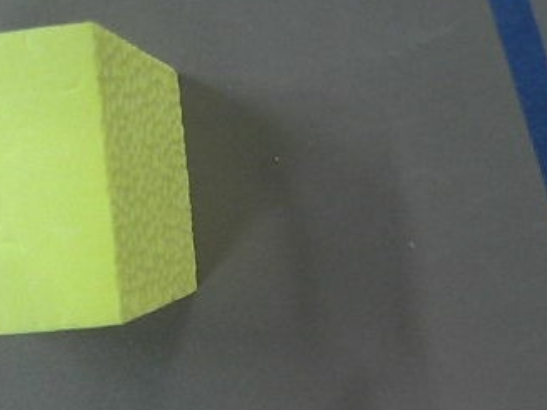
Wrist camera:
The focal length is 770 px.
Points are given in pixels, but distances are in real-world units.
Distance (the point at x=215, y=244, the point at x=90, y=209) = 62 mm
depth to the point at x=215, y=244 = 213 mm
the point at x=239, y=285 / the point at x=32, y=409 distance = 70 mm
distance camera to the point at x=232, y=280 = 212 mm
